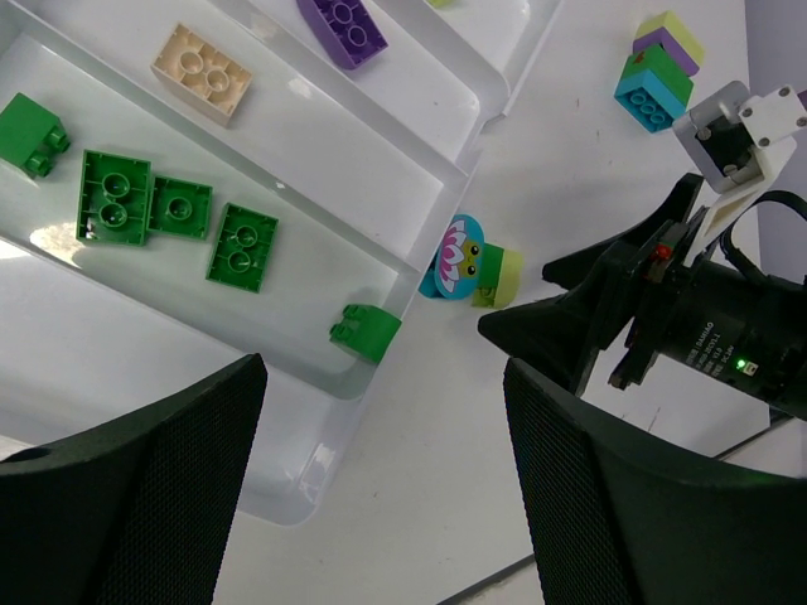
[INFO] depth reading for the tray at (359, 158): 0.351 metres
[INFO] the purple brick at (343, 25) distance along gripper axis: 0.263 metres
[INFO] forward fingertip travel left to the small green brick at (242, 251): 0.135 metres
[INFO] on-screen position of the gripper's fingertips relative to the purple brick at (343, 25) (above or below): below
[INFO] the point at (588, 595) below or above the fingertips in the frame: below
